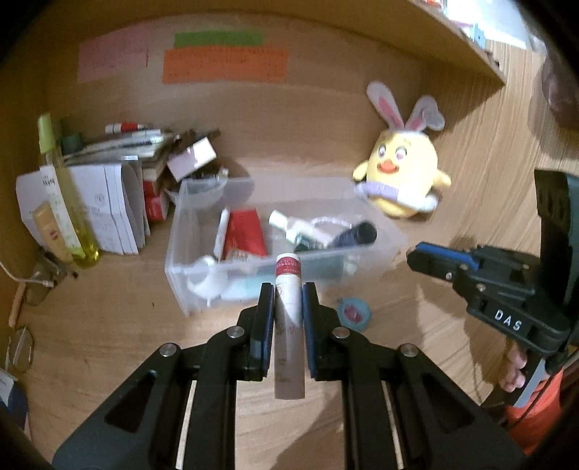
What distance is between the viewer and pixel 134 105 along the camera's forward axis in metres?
0.26

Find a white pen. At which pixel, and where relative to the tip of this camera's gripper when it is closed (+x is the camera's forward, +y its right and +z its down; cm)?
(222, 231), offset (14.1, -8.4, -3.7)

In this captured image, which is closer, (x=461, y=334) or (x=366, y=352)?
(x=366, y=352)

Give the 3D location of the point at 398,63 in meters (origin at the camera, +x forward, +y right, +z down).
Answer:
(0.325, 0.232, -0.362)

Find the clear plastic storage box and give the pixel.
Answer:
(173,253)

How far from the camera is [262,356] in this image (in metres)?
0.07

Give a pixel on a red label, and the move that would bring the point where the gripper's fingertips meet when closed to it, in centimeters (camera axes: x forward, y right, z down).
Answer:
(354, 312), offset (9.3, 7.1, 5.1)

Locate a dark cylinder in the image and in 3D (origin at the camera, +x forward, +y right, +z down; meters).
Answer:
(356,235), at (0.221, 0.070, 0.002)

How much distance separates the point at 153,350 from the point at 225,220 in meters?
0.18

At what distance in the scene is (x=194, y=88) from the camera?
28.2cm

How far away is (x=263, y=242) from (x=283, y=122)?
0.755 ft

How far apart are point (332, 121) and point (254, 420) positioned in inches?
18.54

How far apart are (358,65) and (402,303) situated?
42.2 cm

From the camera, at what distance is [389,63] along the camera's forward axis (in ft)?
1.06

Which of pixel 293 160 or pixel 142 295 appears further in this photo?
pixel 293 160

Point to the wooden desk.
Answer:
(108,343)

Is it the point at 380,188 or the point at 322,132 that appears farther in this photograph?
the point at 322,132

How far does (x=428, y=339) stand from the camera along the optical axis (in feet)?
0.70

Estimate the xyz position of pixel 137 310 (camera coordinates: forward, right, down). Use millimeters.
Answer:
(198, -172, 87)

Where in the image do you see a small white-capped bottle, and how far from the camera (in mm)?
(285, 222), 326 mm

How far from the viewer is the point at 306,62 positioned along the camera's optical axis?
0.997ft

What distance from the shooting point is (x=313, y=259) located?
20.4 centimetres

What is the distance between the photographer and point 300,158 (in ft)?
1.40
